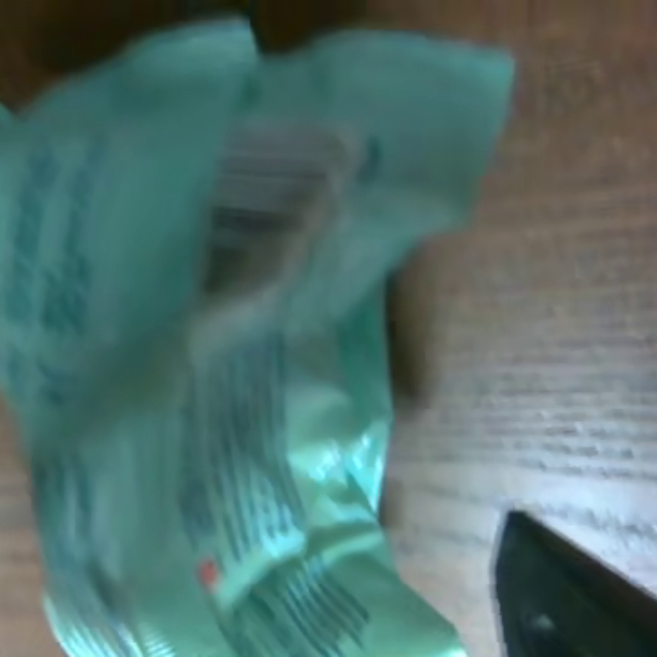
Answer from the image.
(1) In the tool frame, what's the up-or-down component of the offset to the light green packet at pixel column 210, row 188 from the tool axis (centimetres)?
Solution: 5.5 cm up
(2) Please tell me the depth of the light green packet at pixel column 210, row 188 as seen from the camera. Use centimetres.
Solution: 7.7 cm
(3) Is the light green packet at pixel column 210, row 188 left or right of the gripper, and by how much (centimetres)?
Solution: 0.4 cm to the left
